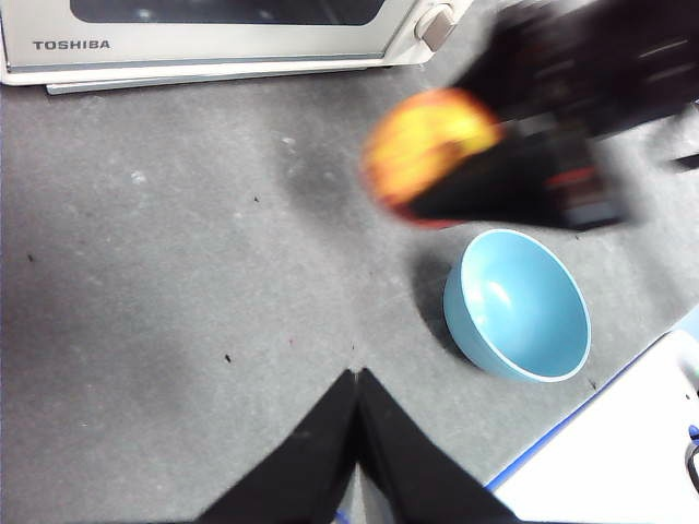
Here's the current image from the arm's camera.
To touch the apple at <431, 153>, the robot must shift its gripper 3.4 cm right, 3.8 cm up and 13.1 cm forward.
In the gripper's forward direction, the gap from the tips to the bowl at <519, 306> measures 28.2 cm.
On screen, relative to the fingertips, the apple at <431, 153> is higher.
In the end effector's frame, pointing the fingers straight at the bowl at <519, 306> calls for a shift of 13.7 cm right and 11.3 cm down.
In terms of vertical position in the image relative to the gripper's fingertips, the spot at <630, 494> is further down.
